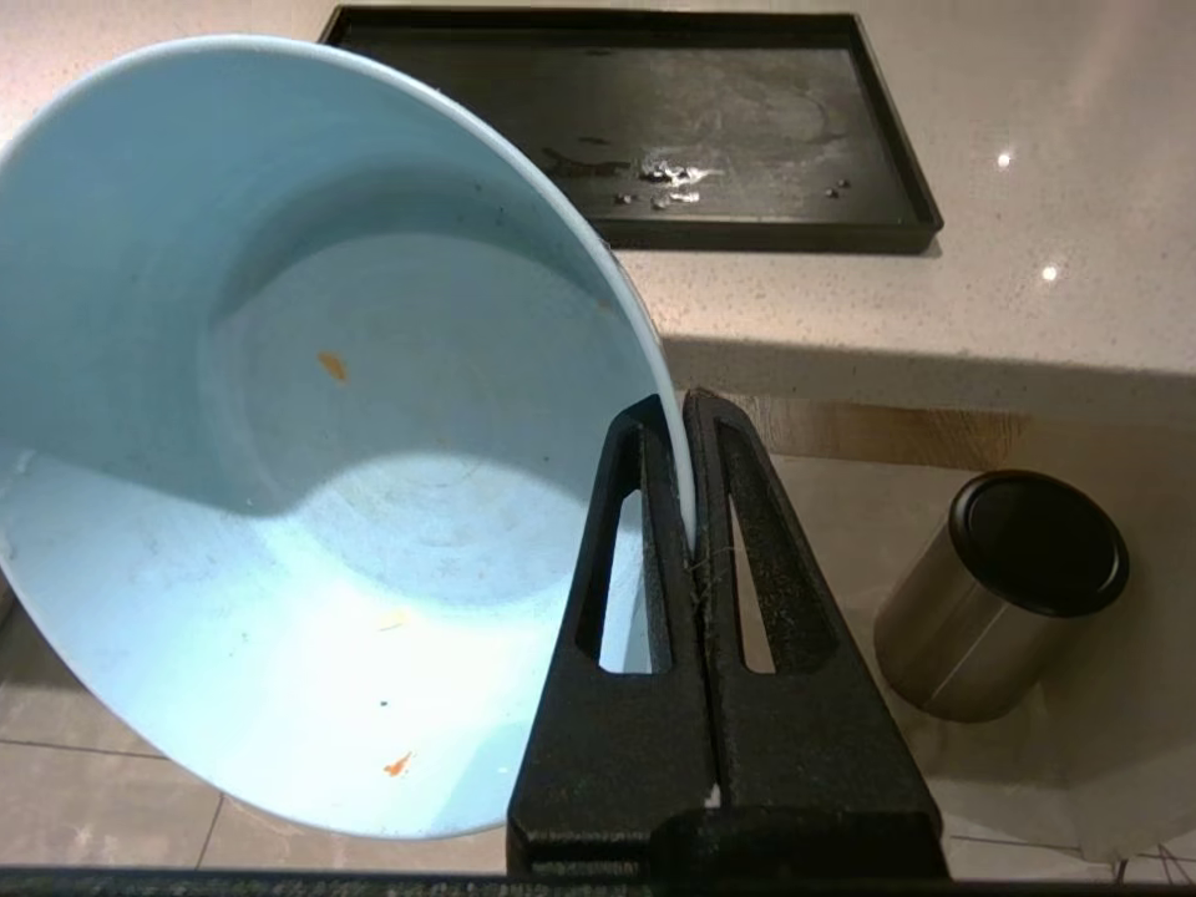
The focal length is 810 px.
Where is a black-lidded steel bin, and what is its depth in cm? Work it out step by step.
Position in the image: (998, 598)
Edges: (933, 538), (1053, 652)
Span in pixels = sqrt((1053 - 933)**2 + (652 - 538)**2) = 166 px
Real span ~ 19.1 cm
Depth = focal length * real span / span in pixels = 810 * 19.1 / 166 = 93.2 cm
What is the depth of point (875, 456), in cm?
144.1
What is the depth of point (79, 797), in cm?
103.9
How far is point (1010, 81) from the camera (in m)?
0.546
